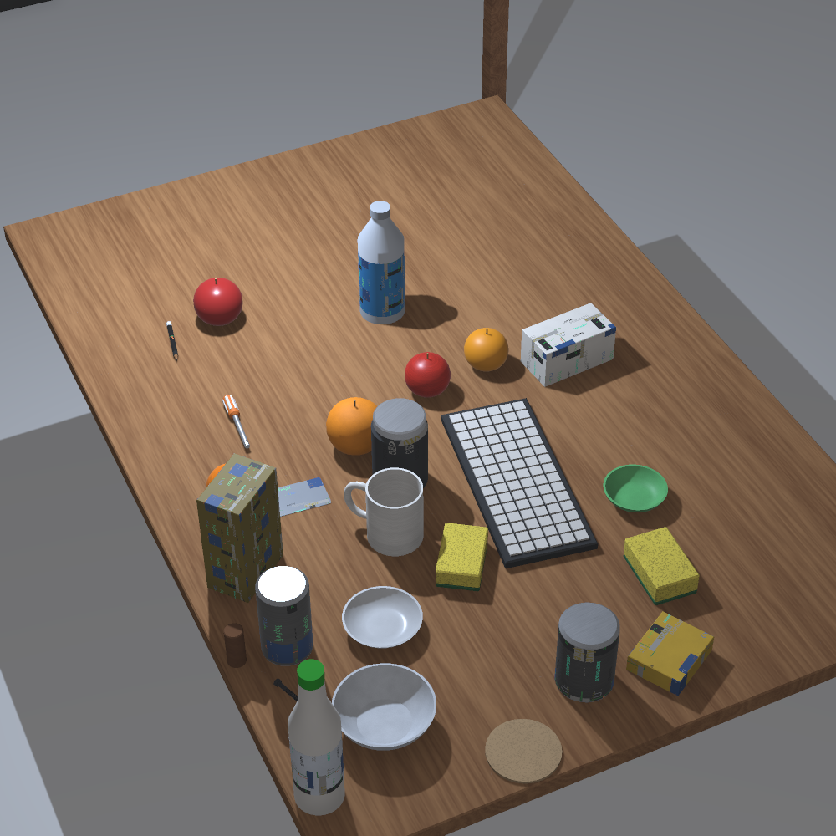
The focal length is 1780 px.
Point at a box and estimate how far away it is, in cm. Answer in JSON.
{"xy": [670, 653], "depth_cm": 222.4}
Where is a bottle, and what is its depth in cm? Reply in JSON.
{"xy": [315, 744], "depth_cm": 199.1}
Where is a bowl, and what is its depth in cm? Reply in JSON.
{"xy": [384, 706], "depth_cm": 219.6}
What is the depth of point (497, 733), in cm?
216.4
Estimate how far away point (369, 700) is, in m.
2.200
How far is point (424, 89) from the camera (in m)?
4.535
